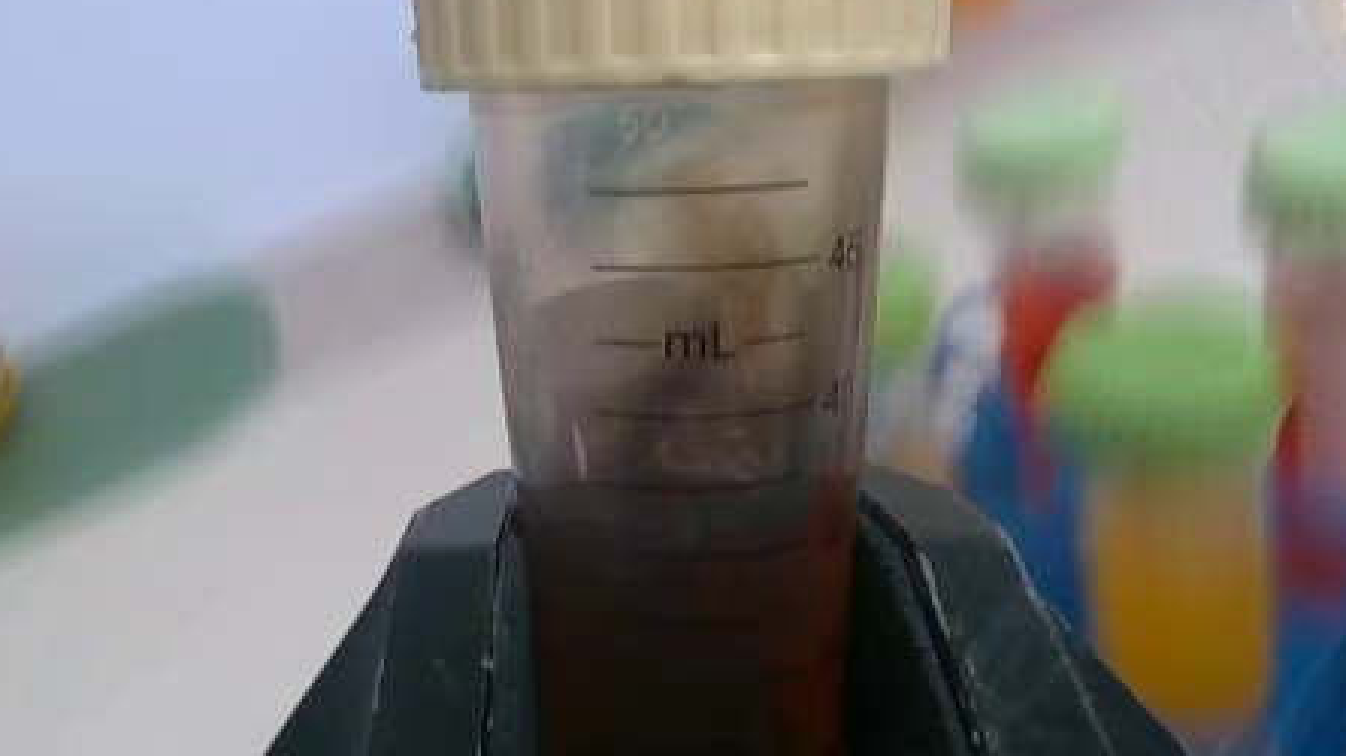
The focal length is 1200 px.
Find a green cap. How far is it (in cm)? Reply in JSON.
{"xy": [1159, 385], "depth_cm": 16.8}
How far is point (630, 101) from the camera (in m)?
0.069
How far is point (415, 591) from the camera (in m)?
0.076
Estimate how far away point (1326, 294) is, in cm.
21.3
